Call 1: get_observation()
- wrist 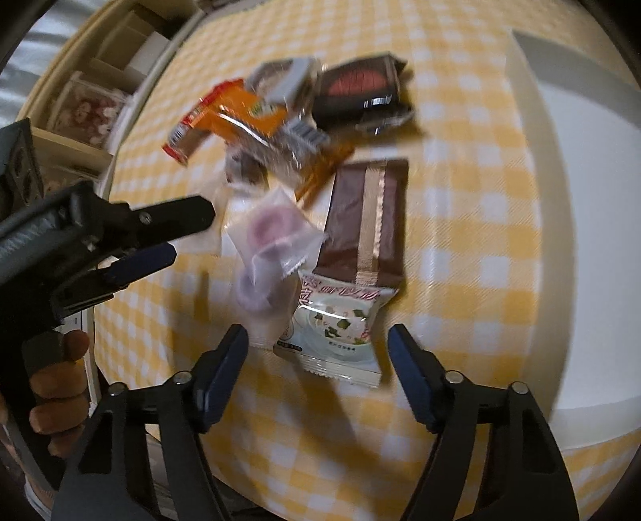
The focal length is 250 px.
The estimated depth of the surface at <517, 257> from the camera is 11.0cm.
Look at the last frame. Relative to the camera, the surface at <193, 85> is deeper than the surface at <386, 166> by 13.0cm.
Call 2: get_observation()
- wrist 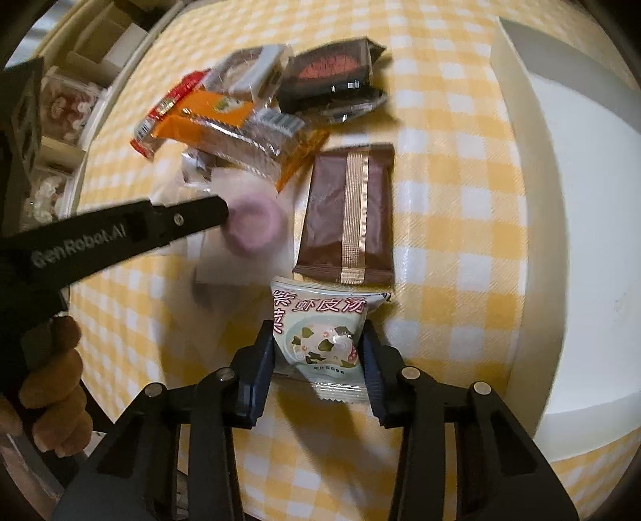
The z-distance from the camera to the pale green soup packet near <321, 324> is 9.9cm.
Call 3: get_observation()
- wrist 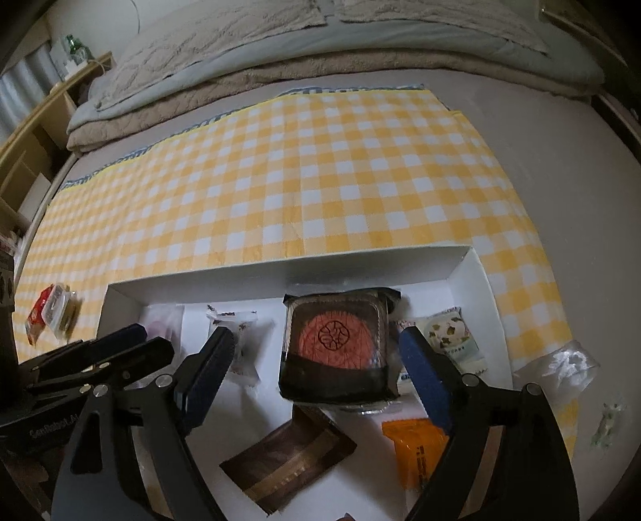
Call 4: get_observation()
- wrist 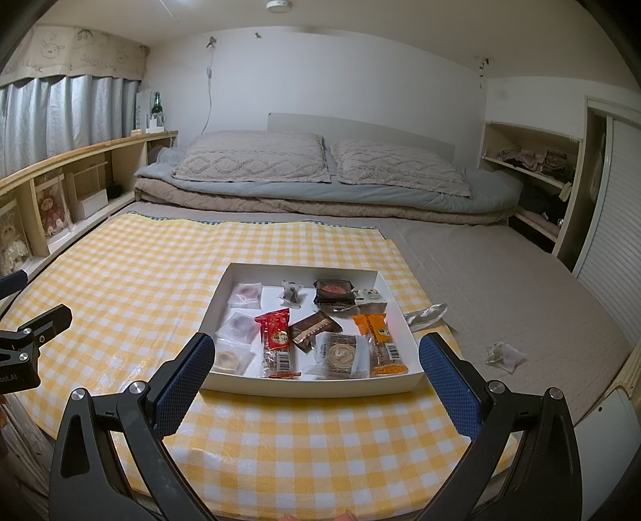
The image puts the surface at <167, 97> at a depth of 101.6cm.
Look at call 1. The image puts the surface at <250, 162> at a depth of 18.0cm.
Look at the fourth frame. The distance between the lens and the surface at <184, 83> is 98.9cm.
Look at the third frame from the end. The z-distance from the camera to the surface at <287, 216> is 14.6cm.
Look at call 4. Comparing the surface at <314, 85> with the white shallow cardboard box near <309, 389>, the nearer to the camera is the white shallow cardboard box near <309, 389>.
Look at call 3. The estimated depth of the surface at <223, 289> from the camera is 18.3cm.
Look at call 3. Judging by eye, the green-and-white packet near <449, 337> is 13.1cm from the camera.
